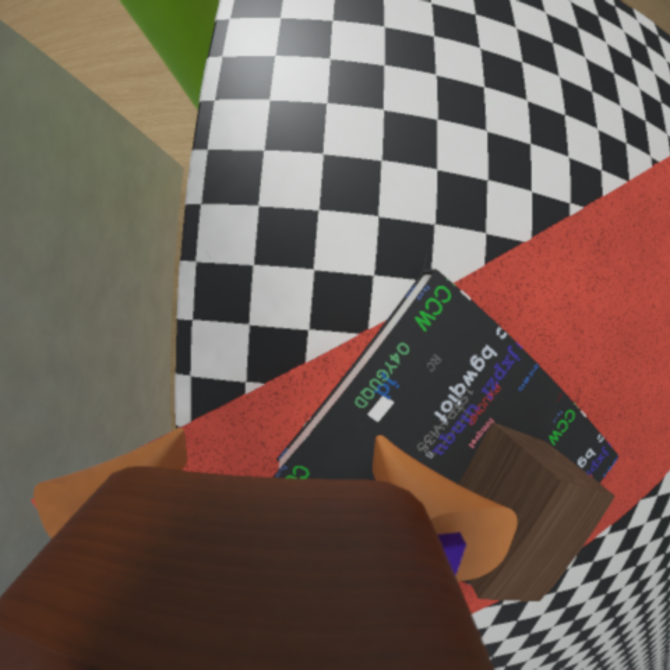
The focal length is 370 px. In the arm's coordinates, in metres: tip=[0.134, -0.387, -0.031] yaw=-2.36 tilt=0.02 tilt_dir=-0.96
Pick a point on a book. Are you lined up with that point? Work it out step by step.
Book: at (438, 395)
Spot straight below the gripper: (287, 398)
Offset right in the picture ≈ 0.076 m
Offset up in the picture ≈ 0.009 m
Picture right, in the arm's axes = (cos(yaw), sin(yaw)) = (cos(-2.36), sin(-2.36)) = (-0.710, -0.704)
Picture up, in the arm's axes = (-sin(yaw), cos(yaw)) = (0.704, -0.710)
Move = offset right * picture right + offset up * picture up = 0.076 * (-0.710, -0.704) + 0.009 * (0.704, -0.710) = (-0.048, -0.060) m
Goal = tip + move = (0.134, -0.387) + (-0.048, -0.060) = (0.086, -0.447) m
Length of the move = sqrt((-0.048)^2 + (-0.060)^2) = 0.077 m
Lined up (within 0.02 m)? 0.077 >= 0.02, so no
